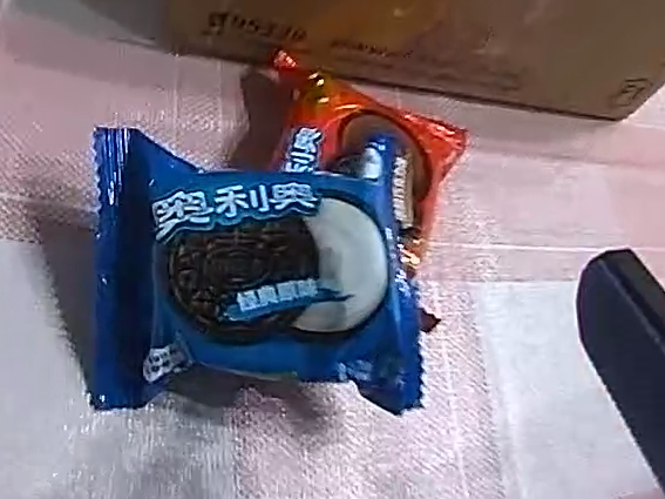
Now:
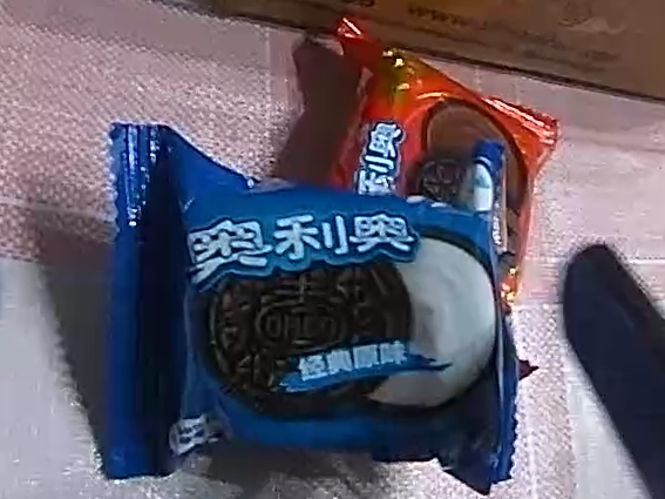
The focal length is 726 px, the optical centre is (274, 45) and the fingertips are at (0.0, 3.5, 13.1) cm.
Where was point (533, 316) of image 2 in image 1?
[446, 288]
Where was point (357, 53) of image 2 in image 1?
[290, 79]
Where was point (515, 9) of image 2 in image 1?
[423, 38]
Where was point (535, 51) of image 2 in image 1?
[447, 74]
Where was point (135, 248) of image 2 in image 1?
[114, 224]
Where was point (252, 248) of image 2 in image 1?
[199, 210]
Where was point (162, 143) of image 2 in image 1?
[132, 141]
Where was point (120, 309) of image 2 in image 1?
[103, 273]
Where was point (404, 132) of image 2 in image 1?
[323, 134]
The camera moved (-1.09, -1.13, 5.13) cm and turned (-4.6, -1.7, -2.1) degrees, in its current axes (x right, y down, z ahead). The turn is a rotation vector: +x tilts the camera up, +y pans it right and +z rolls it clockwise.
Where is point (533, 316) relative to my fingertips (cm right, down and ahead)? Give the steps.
Same point in image 1: (446, 288)
Lens distortion: too large to triangulate
Estimated depth ≈ 19.7 cm
Right of the camera ≈ 7.8 cm
Down from the camera ≈ 8.1 cm
From the fingertips = (right, down, depth) − fingertips = (7.8, 8.1, 19.7) − (0.0, 3.5, 13.1) = (7.8, 4.6, 6.6) cm
Between the fingers? no
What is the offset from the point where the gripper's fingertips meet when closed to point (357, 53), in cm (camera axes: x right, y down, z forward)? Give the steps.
Same point in image 1: (290, 79)
Lens distortion: small
With the camera's turn undone = (290, 79) rotated by (4.6, 1.7, 2.1) degrees = (311, 22)
Parallax in x = 311 − 357 = -46 px
Pixels from centre = 311 − 274 = 37 px
Depth = (focal length × move right − pixels from centre × move ahead) / parallax = (726 × (-1.09) − 37 × 5.13) / (-46) = (-791.34 − 189.81) / (-46) = -981.15 / (-46) = 21.3 cm
Right of the camera = (x − centre x) × depth / focal length = (357 − 274) × 21.3 / 726 = 2.4 cm
Down from the camera = (y − centre y) × depth / focal length = (53 − 45) × 21.3 / 726 = 0.2 cm
From the fingertips = (right, down, depth) − fingertips = (2.4, 0.2, 21.3) − (0.0, 3.5, 13.1) = (2.4, -3.3, 8.2) cm
Between the fingers? no
